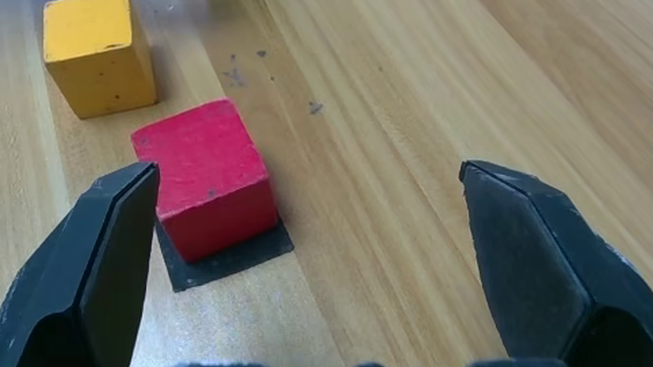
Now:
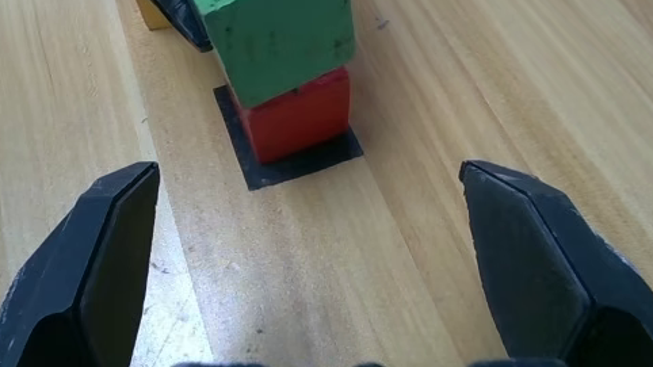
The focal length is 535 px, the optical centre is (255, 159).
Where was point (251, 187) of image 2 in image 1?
[176, 288]
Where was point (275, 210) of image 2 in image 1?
[201, 314]
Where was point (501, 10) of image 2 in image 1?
[435, 91]
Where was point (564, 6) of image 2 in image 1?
[496, 86]
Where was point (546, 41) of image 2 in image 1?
[480, 123]
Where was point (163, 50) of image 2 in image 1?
[92, 140]
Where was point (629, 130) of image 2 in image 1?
hidden
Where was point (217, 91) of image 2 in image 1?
hidden
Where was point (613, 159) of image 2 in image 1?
hidden
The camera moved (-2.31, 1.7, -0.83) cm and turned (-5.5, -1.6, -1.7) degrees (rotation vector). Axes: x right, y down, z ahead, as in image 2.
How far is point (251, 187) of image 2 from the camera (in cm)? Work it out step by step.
Same point in image 1: (176, 288)
Lens distortion: small
Without the rotation = (176, 288) rotated by (5.5, 1.6, 1.7) degrees = (190, 232)
Parallax in x = 190 - 251 = -61 px
Pixels from centre = 190 - 255 = -65 px
Depth = (focal length · move right - pixels from centre · move ahead) / parallax = (535 · (-2.31) - (-65) · (-0.83)) / (-61) = (-1235.85 - 53.95) / (-61) = -1289.8 / (-61) = 21.1 cm
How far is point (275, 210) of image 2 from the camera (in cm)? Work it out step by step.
Same point in image 1: (201, 314)
Lens distortion: small
Without the rotation = (201, 314) rotated by (5.5, 1.6, 1.7) degrees = (213, 258)
Parallax in x = 213 - 275 = -62 px
Pixels from centre = 213 - 255 = -42 px
Depth = (focal length · move right - pixels from centre · move ahead) / parallax = (535 · (-2.31) - (-42) · (-0.83)) / (-62) = (-1235.85 - 34.86) / (-62) = -1270.71 / (-62) = 20.5 cm
